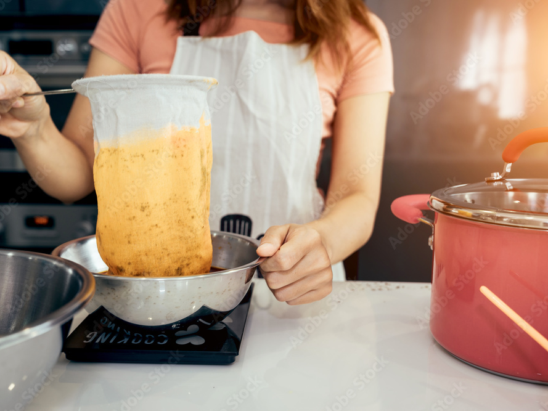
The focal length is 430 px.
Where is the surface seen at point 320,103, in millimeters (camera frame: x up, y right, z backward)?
(233, 105, -986)

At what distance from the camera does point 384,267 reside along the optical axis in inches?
58.1

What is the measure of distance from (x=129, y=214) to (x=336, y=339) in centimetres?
29

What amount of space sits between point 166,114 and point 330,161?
97 centimetres

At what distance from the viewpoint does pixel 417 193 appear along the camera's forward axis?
4.68 ft

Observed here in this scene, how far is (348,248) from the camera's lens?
0.81 metres

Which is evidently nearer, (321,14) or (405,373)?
(405,373)

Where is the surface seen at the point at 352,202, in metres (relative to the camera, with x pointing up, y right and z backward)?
(0.01, 0.16, -0.88)

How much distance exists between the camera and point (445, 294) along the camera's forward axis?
48cm

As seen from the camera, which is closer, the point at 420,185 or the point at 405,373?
the point at 405,373

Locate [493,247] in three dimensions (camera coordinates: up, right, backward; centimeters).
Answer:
(-4, 21, -42)

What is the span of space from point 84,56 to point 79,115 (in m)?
0.62

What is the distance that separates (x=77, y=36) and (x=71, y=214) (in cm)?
60

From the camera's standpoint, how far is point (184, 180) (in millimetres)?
489

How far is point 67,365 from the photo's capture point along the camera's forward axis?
0.47 meters

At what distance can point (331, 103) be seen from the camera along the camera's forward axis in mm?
1013

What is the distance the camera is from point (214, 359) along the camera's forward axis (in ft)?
1.54

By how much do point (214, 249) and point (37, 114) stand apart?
0.36 m

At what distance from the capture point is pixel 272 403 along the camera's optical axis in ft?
1.36

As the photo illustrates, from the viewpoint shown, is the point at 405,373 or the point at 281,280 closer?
the point at 405,373

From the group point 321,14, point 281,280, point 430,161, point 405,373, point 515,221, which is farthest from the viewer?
point 430,161

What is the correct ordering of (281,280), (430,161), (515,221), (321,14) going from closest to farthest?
1. (515,221)
2. (281,280)
3. (321,14)
4. (430,161)

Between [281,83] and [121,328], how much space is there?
66 cm
